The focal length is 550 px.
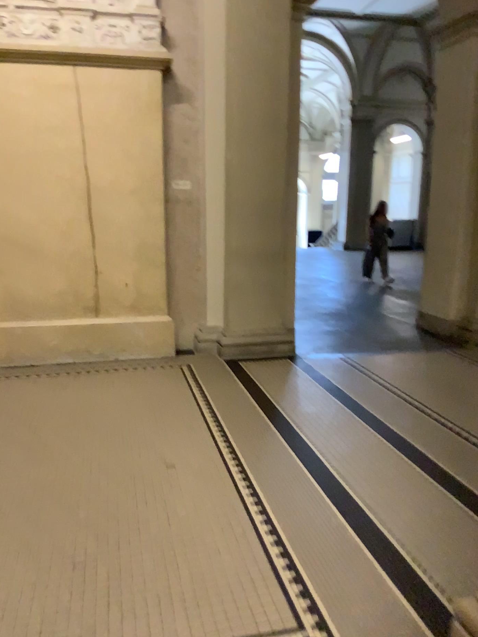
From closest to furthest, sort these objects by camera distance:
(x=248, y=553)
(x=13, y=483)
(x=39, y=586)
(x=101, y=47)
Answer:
(x=39, y=586), (x=248, y=553), (x=13, y=483), (x=101, y=47)

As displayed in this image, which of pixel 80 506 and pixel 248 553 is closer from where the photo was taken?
pixel 248 553

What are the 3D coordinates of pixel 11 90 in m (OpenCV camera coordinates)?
(-1.86, -1.86, 4.46)

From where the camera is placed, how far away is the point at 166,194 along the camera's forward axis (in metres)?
4.90

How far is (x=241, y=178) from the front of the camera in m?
4.91

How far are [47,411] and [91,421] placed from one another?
403 millimetres

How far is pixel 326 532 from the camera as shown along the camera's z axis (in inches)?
93.7

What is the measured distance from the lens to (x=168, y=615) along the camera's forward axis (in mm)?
1885

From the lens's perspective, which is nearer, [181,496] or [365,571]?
[365,571]

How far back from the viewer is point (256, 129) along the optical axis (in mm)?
4846

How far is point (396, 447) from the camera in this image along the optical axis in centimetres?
323

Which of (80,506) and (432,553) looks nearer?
(432,553)

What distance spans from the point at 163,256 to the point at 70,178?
103 cm

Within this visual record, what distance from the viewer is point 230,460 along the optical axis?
120 inches

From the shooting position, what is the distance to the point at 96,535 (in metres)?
2.35

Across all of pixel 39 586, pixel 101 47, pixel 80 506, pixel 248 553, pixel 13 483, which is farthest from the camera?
pixel 101 47

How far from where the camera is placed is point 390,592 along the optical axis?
2011mm

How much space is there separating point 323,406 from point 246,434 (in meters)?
0.76

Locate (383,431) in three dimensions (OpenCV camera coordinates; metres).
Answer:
(0.91, 0.72, 3.46)

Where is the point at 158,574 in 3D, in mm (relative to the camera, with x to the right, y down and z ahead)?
(-311, 986, 2098)

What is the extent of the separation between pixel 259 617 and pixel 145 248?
362 centimetres

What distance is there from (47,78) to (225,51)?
151 cm

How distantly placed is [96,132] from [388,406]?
3.29 meters
